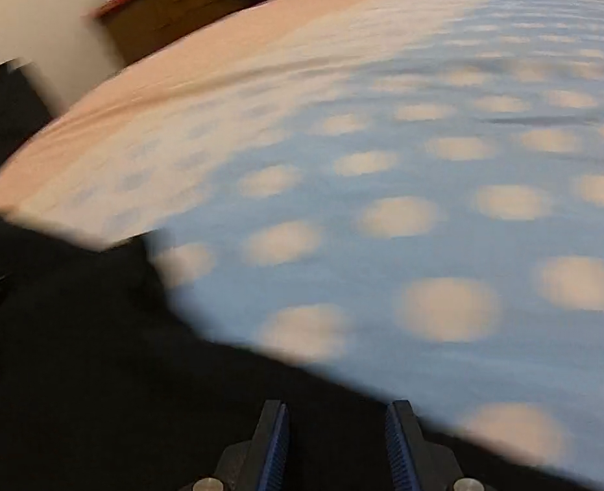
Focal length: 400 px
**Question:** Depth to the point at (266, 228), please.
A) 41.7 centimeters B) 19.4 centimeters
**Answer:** B

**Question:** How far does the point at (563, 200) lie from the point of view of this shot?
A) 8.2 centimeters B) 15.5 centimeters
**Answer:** B

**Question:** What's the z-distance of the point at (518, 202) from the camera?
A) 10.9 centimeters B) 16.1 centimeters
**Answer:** B

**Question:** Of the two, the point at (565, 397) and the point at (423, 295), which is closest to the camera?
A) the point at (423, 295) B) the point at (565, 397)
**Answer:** B

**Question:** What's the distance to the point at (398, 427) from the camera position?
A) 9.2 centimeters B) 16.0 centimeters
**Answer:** A

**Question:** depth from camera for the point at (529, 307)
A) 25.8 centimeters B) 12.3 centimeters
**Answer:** B

